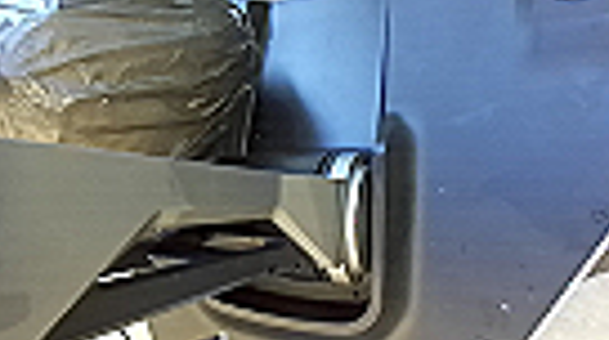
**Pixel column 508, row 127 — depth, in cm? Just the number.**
38

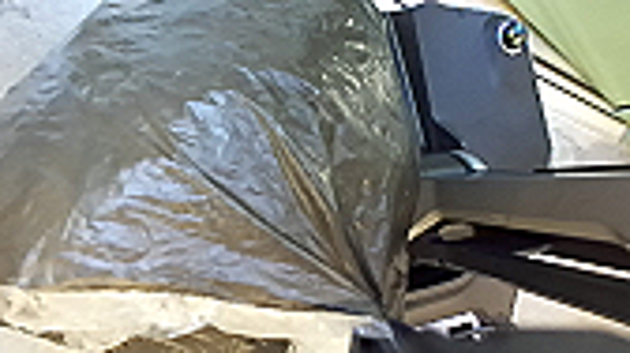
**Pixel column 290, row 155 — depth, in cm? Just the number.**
14

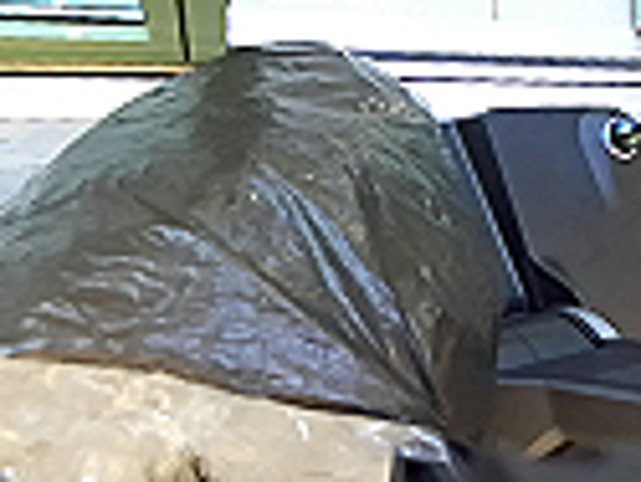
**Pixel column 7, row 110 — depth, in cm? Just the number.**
73

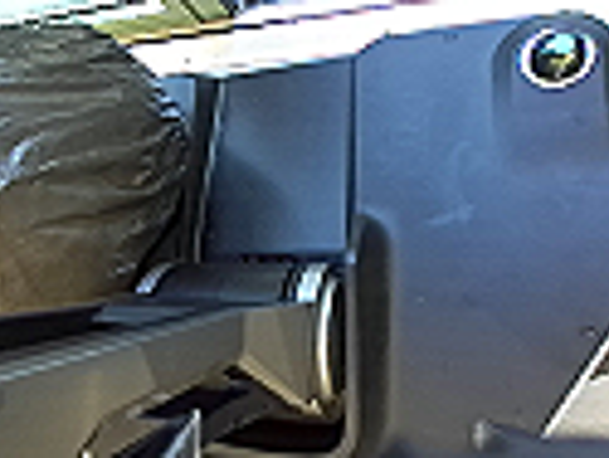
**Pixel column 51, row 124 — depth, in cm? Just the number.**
31

